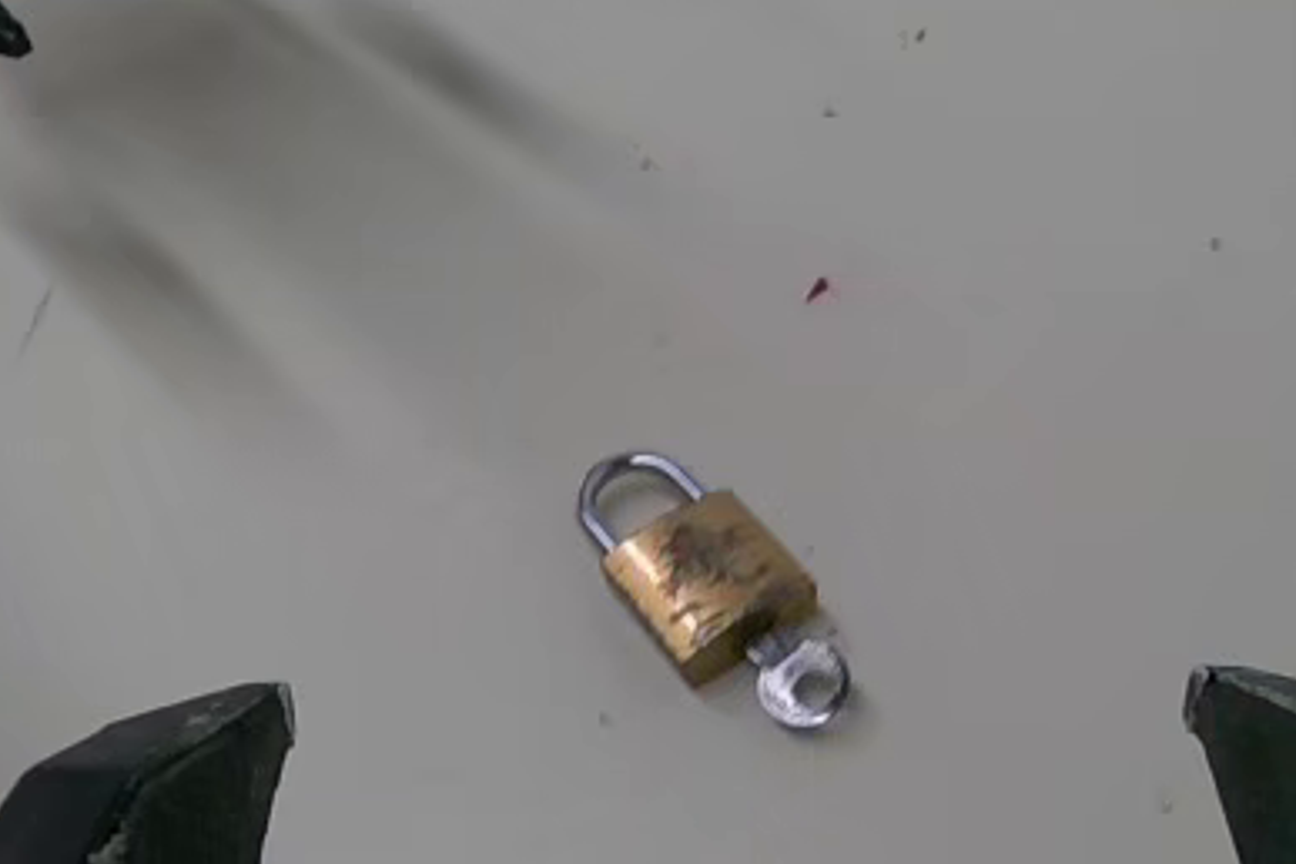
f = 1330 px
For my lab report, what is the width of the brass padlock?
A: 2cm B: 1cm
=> A
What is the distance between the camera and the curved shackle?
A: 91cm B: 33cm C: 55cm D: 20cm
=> D
